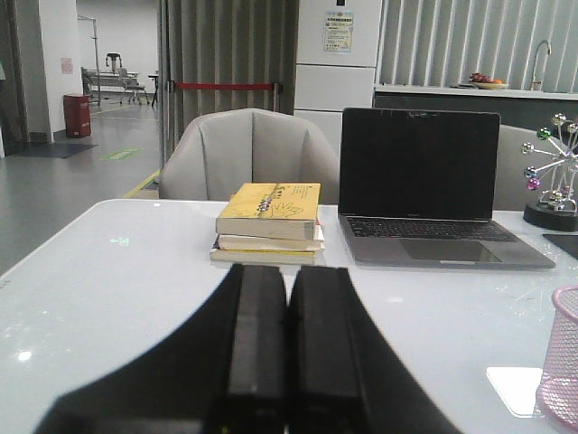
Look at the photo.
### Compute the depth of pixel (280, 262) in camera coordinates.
64.3 cm.

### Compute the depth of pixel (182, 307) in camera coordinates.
52.3 cm.

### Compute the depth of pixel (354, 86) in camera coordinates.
319.3 cm.

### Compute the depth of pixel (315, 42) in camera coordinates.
313.6 cm.

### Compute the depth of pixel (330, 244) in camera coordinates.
72.6 cm.

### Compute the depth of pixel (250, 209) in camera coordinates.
68.2 cm.

